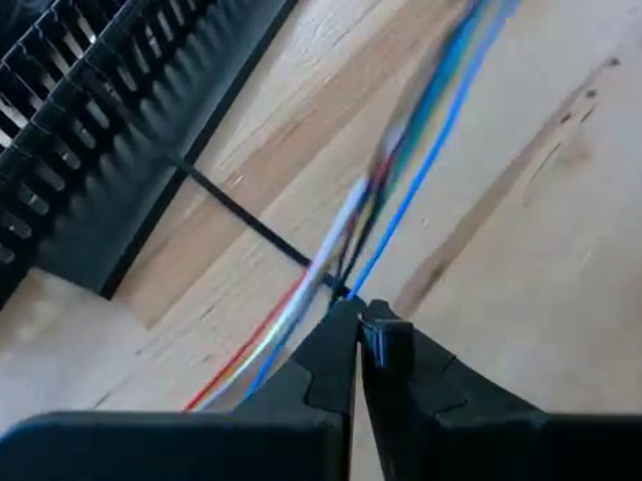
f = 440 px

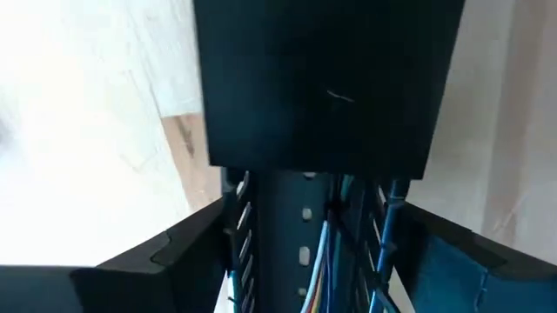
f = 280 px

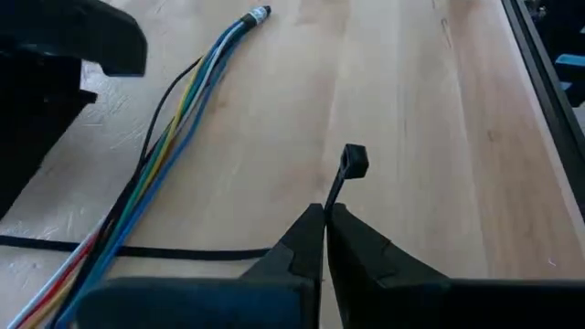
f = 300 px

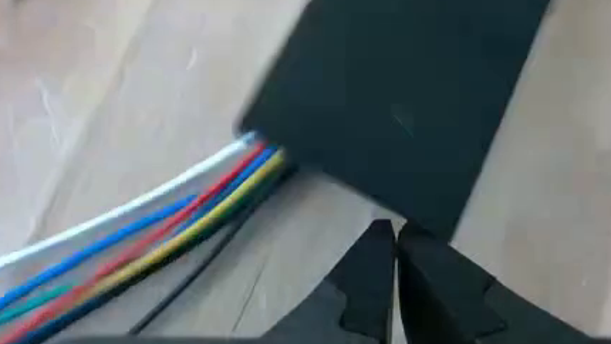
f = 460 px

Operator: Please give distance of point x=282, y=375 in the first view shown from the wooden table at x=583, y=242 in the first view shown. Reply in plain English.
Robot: Looks like 176 millimeters.
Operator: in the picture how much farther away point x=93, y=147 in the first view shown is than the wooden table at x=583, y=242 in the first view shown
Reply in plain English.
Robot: Roughly 41 millimeters.
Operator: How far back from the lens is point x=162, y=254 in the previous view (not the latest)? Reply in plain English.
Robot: Around 143 millimeters.
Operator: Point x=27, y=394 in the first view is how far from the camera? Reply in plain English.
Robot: That's 193 millimeters.
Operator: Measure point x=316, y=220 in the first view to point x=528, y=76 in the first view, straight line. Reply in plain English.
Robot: It's about 139 millimeters.
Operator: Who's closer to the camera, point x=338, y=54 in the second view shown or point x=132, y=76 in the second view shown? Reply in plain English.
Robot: Point x=338, y=54 in the second view shown is closer to the camera.
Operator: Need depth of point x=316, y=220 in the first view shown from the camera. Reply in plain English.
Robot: About 215 millimeters.
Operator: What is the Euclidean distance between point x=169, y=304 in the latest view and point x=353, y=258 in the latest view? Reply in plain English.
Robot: Roughly 74 millimeters.
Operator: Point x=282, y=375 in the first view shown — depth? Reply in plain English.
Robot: Around 68 millimeters.
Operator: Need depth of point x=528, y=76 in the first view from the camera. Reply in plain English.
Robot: 238 millimeters.
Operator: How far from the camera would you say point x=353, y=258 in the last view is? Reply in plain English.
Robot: I'd estimate 82 millimeters.
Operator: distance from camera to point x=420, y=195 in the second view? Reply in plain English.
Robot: About 116 millimeters from the camera.
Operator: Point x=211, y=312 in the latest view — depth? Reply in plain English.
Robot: That's 136 millimeters.
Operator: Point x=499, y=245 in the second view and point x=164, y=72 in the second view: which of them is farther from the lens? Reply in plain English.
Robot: Point x=164, y=72 in the second view, by depth.
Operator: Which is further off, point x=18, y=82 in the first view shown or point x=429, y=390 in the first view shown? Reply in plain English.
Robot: Looks like point x=18, y=82 in the first view shown.
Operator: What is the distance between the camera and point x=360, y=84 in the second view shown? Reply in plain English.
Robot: 63 millimeters.
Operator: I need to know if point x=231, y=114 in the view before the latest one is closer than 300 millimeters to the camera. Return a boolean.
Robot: True
